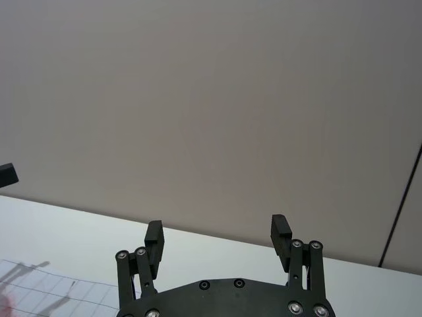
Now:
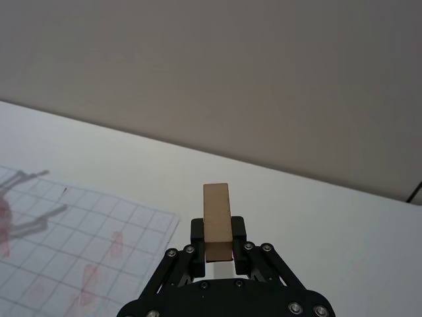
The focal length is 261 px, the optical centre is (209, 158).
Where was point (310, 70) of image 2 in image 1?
[281, 163]
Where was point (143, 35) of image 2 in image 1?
[145, 139]
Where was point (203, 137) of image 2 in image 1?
[195, 220]
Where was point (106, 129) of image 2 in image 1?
[105, 217]
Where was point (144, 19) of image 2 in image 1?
[147, 127]
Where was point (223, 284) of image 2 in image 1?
on the gripper
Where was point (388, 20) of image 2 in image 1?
[329, 128]
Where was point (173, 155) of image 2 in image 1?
[169, 238]
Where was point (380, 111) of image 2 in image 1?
[339, 191]
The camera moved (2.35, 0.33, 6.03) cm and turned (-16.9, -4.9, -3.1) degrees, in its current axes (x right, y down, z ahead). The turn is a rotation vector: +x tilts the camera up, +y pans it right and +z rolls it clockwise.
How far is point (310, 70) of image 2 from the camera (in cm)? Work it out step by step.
Same point in image 1: (281, 163)
Lens distortion: small
Corrected for the turn = (281, 163) rotated by (16.9, 4.9, 3.1) degrees = (311, 88)
Parallax in y = 88 - 70 = 18 px
Pixels from centre = 88 - 158 = -70 px
Depth = (focal length * move down - pixels from centre * move ahead) / parallax = (261 * 0.33 - (-70) * 6.03) / 18 = (86.13 - (-422.1)) / 18 = 508.23 / 18 = 28.2 cm
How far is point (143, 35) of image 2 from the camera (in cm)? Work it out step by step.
Same point in image 1: (145, 139)
Lens distortion: small
Corrected for the turn = (145, 139) rotated by (16.9, 4.9, 3.1) degrees = (168, 55)
Parallax in x = 168 - 143 = 25 px
Pixels from centre = 168 - 209 = -41 px
Depth = (focal length * move right - pixels from centre * move ahead) / parallax = (261 * 2.35 - (-41) * 6.03) / 25 = (613.35 - (-247.23)) / 25 = 860.58 / 25 = 34.4 cm
